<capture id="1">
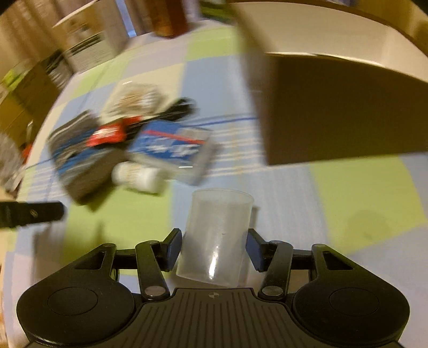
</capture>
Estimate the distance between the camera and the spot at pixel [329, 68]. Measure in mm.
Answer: 94 millimeters
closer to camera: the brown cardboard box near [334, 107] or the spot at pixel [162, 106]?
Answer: the brown cardboard box near [334, 107]
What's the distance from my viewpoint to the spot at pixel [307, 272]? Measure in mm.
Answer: 133 millimeters
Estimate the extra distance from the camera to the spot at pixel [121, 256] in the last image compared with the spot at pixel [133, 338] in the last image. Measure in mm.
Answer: 48 millimeters
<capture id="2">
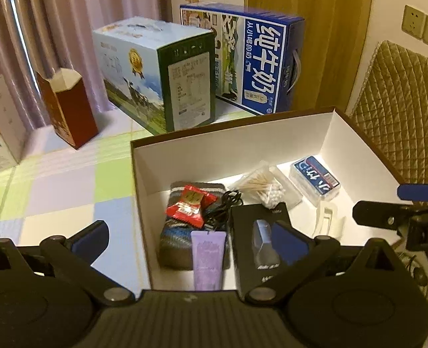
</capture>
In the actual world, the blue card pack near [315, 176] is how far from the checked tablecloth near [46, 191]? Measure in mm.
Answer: 487 millimeters
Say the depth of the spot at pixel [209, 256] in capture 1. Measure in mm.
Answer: 123 millimeters
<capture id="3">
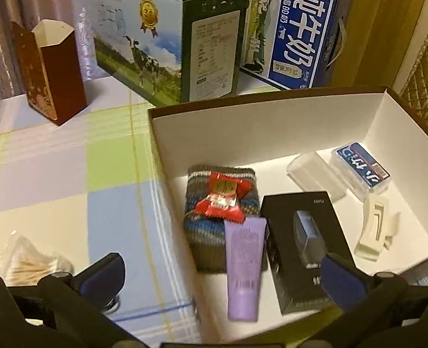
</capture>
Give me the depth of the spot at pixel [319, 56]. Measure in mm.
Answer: 489 millimeters
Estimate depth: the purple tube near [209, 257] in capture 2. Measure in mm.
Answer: 299 millimeters
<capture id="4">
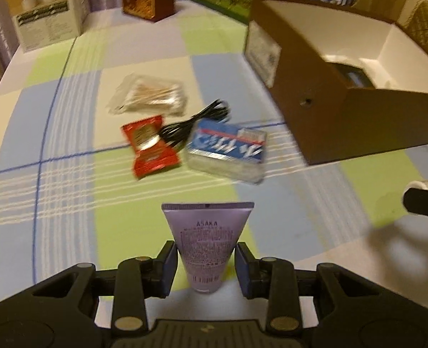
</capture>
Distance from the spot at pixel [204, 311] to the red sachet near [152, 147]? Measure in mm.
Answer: 174 millimeters
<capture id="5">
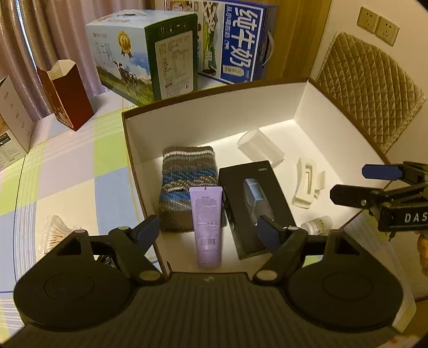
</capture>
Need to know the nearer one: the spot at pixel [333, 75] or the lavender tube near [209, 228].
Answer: the lavender tube near [209, 228]
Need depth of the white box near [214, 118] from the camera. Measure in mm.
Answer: 323 millimeters
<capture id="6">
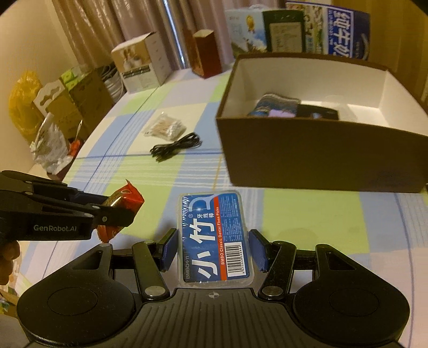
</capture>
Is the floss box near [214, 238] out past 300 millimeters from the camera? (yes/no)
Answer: no
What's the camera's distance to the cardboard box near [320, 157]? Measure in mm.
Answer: 215 millimeters
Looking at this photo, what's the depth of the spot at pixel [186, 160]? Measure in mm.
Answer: 358 millimeters
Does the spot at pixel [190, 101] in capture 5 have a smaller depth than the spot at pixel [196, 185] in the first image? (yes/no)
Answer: no
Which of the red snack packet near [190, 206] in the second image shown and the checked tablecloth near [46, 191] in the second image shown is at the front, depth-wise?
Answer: the red snack packet
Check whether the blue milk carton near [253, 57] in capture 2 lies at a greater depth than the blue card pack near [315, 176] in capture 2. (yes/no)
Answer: yes
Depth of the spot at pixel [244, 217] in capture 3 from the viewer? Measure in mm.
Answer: 343 millimeters
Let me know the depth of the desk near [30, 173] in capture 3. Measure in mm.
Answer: 414 millimeters
